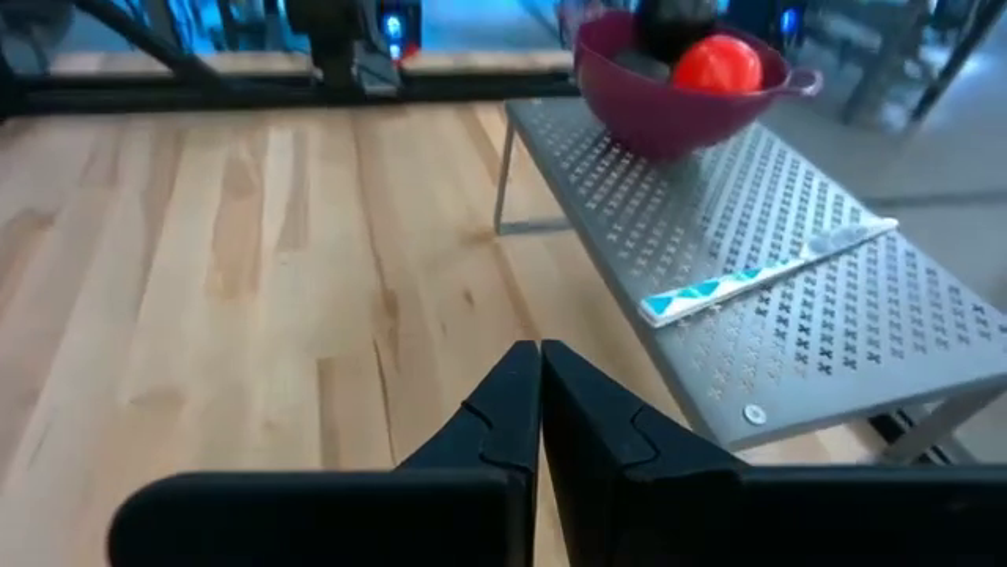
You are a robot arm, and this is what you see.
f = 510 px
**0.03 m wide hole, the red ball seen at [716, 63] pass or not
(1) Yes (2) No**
2

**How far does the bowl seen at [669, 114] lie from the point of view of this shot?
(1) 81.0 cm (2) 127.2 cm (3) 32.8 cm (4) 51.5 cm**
3

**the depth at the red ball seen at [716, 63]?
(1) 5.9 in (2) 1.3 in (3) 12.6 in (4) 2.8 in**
3

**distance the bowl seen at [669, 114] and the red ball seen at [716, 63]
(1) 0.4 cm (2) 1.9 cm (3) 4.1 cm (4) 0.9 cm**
3

